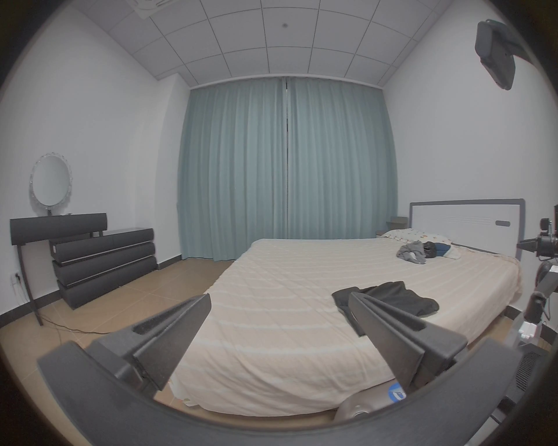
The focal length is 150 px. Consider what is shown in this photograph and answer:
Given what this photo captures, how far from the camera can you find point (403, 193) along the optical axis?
1765mm

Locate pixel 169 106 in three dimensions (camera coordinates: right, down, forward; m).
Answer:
(-1.529, -1.646, 1.500)

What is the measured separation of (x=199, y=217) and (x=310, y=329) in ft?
6.72

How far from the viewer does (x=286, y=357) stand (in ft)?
0.86

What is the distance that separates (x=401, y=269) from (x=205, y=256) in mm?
2211

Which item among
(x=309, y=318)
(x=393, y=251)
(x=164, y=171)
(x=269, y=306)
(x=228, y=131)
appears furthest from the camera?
(x=228, y=131)

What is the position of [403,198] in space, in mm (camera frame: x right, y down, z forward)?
(1803, -367, 1766)

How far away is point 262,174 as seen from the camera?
74.73 inches

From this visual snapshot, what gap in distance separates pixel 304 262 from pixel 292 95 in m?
2.31

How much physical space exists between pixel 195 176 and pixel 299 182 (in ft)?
4.75

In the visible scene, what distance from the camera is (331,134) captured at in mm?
1833

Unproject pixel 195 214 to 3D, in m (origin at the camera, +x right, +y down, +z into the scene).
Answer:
(-1.159, -0.127, 1.970)

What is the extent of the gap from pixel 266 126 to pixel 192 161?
1167 mm

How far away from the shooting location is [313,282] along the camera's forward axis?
2.000 ft

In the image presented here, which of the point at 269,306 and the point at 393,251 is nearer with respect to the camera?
the point at 269,306

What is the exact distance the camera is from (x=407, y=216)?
170.0 cm

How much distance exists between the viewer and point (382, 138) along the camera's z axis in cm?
181.3

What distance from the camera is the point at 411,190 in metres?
1.59

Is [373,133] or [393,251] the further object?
[373,133]

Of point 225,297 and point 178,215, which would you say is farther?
point 178,215

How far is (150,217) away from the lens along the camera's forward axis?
60.90 inches

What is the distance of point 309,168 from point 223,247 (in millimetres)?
1566

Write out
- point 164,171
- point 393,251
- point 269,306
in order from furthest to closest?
point 164,171
point 393,251
point 269,306
